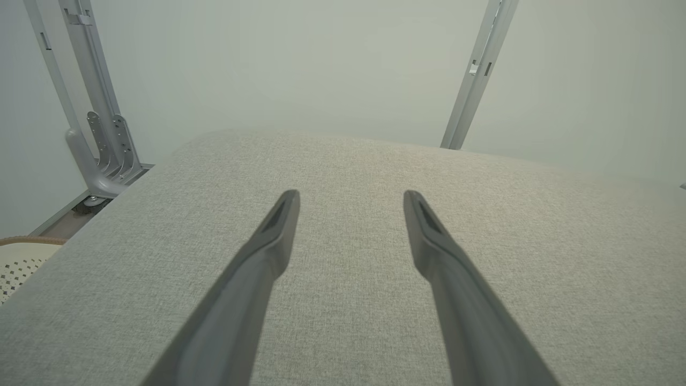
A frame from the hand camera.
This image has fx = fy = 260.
### How far back from the lens is pixel x=429, y=310? Measure in cm. Answer in JSON.
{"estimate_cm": 20.9}

### Estimate the distance from the camera to pixel x=91, y=109. Measure in cm. Answer in JSON.
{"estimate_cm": 68.1}

### From the camera's point of view, which is nearer: pixel x=487, y=221 or pixel x=359, y=135? Answer in JSON.
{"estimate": "pixel x=487, y=221"}

### Say the depth of pixel x=491, y=240. Measure in cm. Answer in JSON.
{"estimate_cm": 27.8}

### Next: pixel x=375, y=207 or pixel x=234, y=77, which is closer to the camera? Answer in JSON.
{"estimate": "pixel x=375, y=207"}

### Judging from the image, how far is pixel x=491, y=240 from pixel x=429, y=310? Measure in cm. Answer in JSON.
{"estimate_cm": 12.1}

